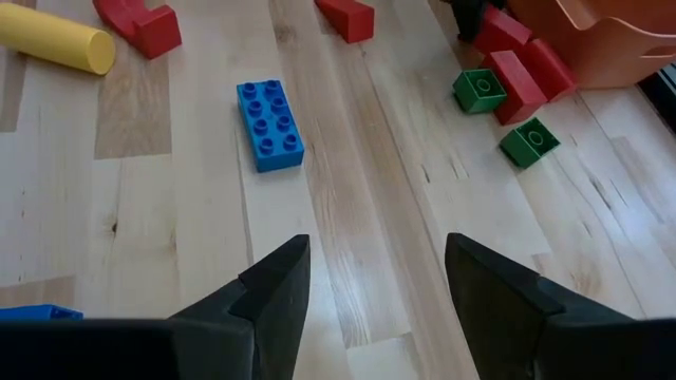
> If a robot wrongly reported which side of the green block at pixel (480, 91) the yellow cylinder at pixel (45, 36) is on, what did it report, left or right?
right
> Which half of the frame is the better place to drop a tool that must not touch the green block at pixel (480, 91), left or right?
left
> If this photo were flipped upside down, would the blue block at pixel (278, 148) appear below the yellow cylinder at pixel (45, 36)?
no
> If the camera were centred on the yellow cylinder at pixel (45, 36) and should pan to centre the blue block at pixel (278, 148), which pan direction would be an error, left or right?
left
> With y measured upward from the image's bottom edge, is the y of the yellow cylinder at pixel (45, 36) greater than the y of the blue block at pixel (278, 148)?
yes
